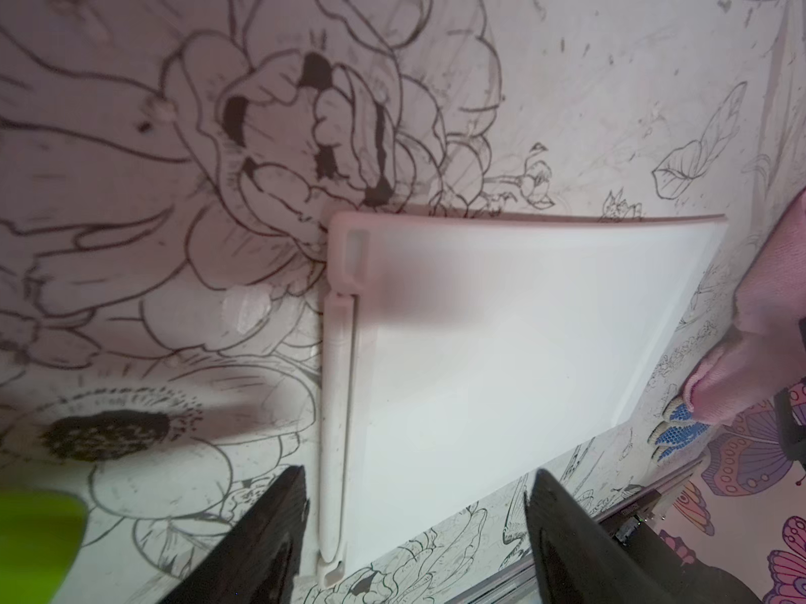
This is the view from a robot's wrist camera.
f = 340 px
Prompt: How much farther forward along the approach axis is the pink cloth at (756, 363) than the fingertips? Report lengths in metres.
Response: 0.182

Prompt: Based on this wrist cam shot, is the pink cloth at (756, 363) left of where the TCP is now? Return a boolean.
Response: False

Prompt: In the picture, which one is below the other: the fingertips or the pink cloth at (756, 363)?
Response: The fingertips

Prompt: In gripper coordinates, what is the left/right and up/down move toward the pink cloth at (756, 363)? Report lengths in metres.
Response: 0.302 right and 0.100 down

